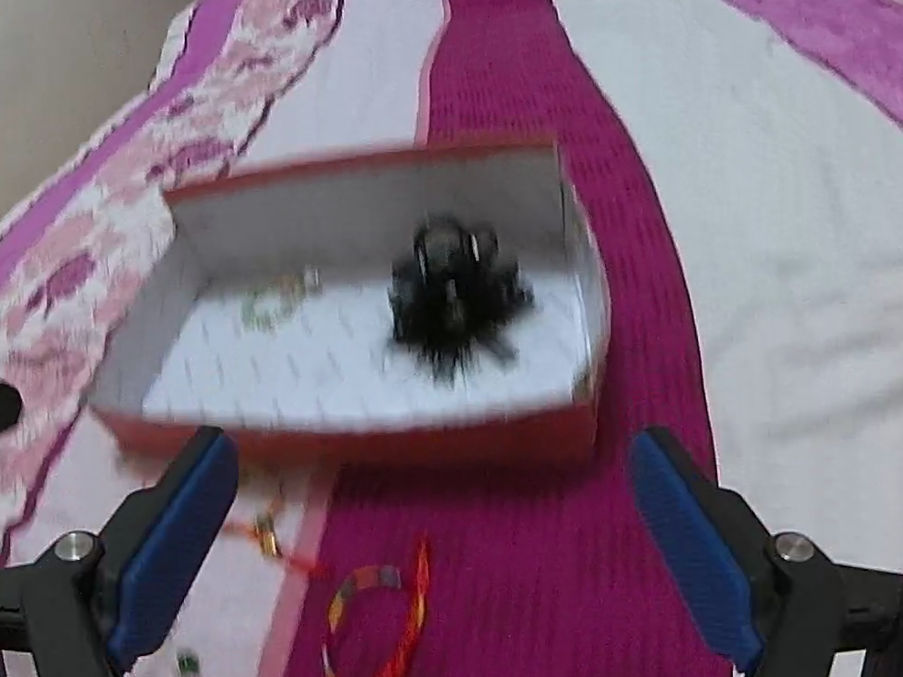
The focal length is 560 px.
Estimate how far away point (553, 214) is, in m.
0.34
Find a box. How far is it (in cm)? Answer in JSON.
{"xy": [309, 387], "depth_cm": 31.0}
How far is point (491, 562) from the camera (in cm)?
21.4
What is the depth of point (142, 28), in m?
2.12
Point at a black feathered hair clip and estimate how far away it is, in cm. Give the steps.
Pixel: (456, 292)
Opposite edges: (433, 374), (482, 226)
Apparent size = √((482 − 433)² + (374 − 226)²) = 156 px
True size ≈ 8.6 cm
Depth = focal length × true size ÷ apparent size = 560 × 8.6 ÷ 156 = 30.9 cm
